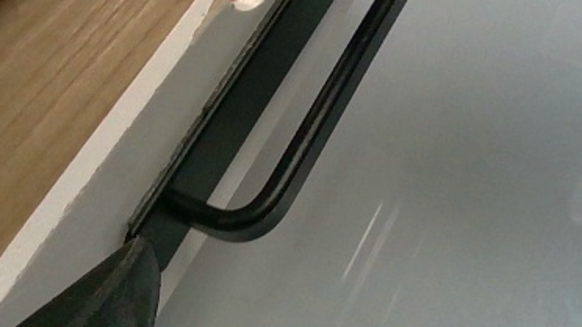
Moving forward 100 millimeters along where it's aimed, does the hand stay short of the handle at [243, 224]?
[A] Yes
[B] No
[B]
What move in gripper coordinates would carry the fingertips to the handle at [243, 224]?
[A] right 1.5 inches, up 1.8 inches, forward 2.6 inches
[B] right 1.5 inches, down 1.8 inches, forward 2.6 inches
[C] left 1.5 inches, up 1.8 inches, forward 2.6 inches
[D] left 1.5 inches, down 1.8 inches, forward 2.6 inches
[D]
